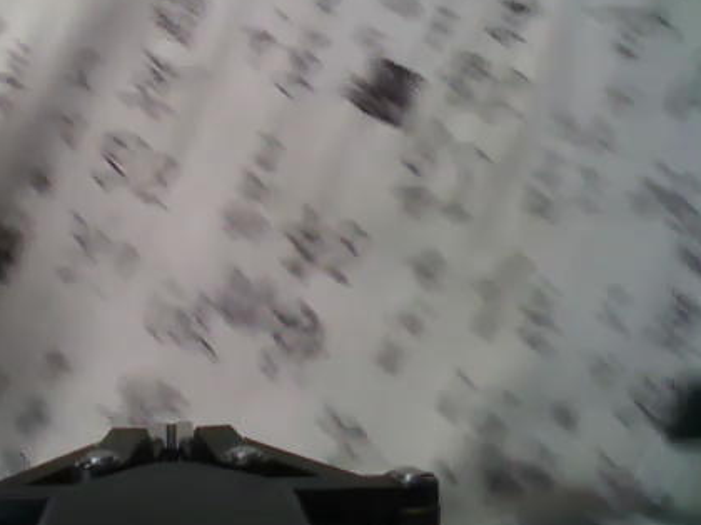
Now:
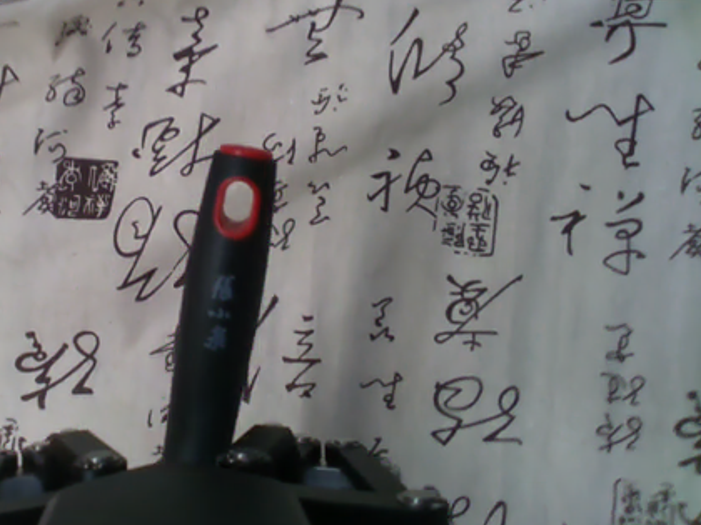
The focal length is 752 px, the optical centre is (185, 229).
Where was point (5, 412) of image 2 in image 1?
out of view
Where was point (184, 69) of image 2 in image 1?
out of view
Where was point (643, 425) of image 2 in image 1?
[264, 225]
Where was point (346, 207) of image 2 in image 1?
out of view
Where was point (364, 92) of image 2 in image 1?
out of view
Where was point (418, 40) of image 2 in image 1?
out of view
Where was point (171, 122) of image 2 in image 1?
out of view
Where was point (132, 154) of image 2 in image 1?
out of view
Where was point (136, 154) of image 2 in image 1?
out of view
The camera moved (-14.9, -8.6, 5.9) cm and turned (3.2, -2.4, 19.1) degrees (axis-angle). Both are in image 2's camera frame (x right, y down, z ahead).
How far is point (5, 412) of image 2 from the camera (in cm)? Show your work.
In image 1: out of view, so can't triangulate
Estimated depth ≈ 36.0 cm
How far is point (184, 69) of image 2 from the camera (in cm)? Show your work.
In image 1: out of view, so can't triangulate
Estimated depth ≈ 36.1 cm
